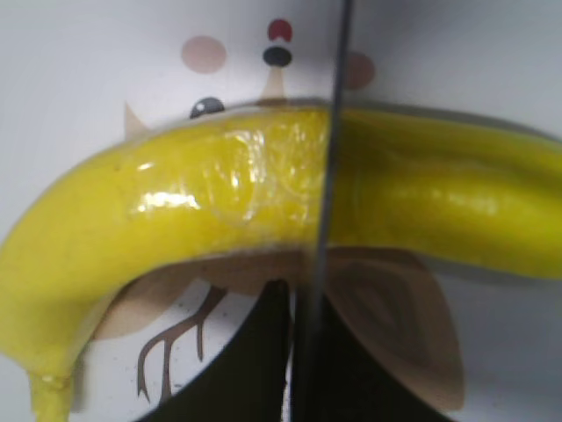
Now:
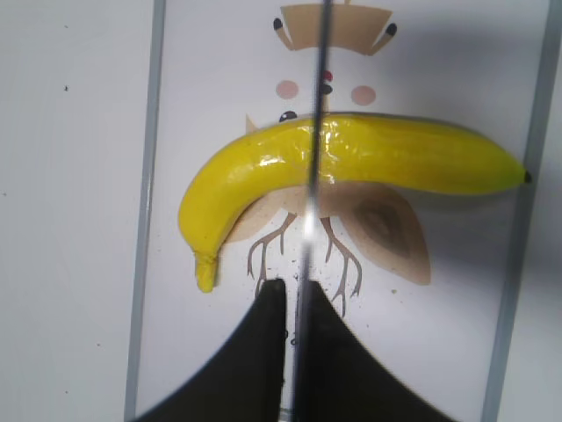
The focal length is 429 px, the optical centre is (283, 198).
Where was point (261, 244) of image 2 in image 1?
[161, 343]
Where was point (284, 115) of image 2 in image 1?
[200, 105]
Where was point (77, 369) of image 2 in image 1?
out of view
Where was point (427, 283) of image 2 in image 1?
[458, 408]
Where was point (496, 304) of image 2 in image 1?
out of view
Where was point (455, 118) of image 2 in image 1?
[523, 119]
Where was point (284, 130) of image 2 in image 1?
[198, 139]
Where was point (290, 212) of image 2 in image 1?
[214, 285]
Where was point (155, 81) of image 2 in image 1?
out of view
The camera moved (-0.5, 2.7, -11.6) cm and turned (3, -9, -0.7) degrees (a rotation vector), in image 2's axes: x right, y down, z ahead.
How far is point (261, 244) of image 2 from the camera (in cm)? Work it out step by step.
In image 1: (161, 343)
Lens distortion: small
Corrected for the turn = (161, 343) rotated by (-3, 9, 0.7) degrees = (228, 362)
Disparity in y = 362 − 244 = 118 px
Pixels from centre = 362 − 198 = 164 px
Depth = (focal length × move down − pixels from centre × move ahead) / disparity = (429 × 2.7 − 164 × (-11.6)) / 118 = (1158.3 − (-1902.4)) / 118 = 3060.7 / 118 = 25.9 cm
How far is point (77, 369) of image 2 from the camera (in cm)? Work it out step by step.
In image 1: out of view, so can't triangulate
Estimated depth ≈ 31.5 cm
